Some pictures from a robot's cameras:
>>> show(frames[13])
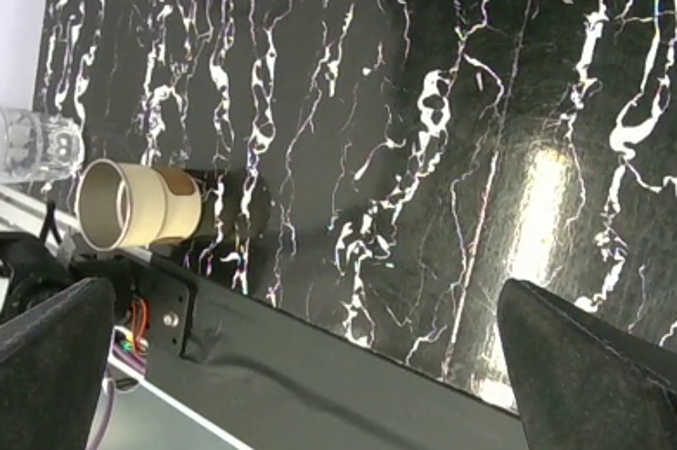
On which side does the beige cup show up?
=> left
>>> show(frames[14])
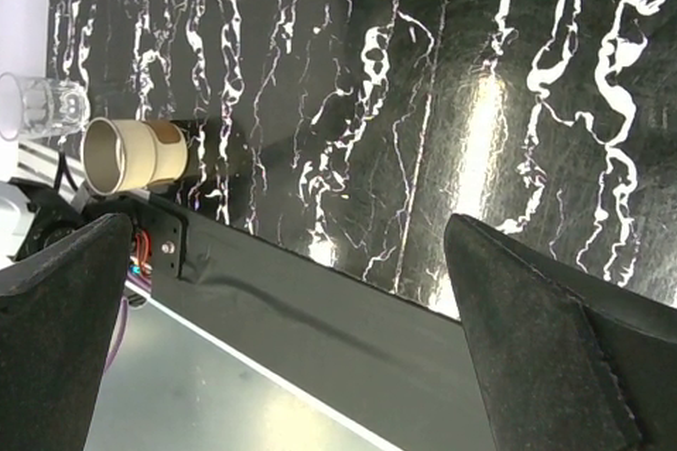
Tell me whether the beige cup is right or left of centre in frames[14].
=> left
